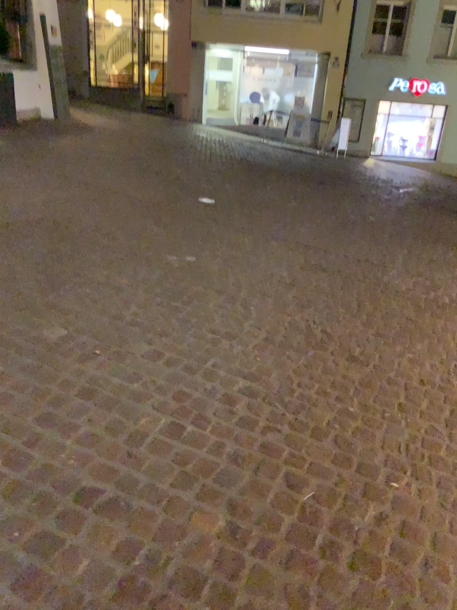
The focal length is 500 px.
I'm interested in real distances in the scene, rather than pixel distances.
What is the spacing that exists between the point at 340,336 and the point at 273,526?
1560 mm

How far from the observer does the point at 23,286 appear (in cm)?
304

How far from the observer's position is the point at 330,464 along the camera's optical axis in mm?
1907

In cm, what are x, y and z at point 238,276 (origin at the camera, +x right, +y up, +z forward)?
(8, 16, 364)

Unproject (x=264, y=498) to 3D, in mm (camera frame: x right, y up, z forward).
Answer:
(124, -675, 1706)

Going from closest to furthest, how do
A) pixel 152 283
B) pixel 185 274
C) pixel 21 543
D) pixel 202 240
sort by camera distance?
pixel 21 543, pixel 152 283, pixel 185 274, pixel 202 240

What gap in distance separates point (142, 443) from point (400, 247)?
3.82 m

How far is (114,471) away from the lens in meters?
1.73

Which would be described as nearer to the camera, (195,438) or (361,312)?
(195,438)

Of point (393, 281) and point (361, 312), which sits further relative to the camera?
point (393, 281)

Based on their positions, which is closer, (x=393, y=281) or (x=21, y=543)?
(x=21, y=543)

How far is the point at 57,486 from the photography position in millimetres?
1646

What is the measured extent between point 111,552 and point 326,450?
0.90 metres

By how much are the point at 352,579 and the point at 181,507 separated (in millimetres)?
556

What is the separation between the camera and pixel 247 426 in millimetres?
2062

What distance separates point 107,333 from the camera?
2.62m

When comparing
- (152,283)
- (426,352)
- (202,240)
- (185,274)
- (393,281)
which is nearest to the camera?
(426,352)

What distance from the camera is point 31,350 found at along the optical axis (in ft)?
7.84

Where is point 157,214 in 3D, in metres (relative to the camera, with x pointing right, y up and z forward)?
(-0.69, 0.82, 4.93)

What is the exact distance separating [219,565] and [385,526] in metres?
0.58

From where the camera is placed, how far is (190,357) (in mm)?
2498

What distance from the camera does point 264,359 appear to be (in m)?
2.58

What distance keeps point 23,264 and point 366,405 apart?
235 cm
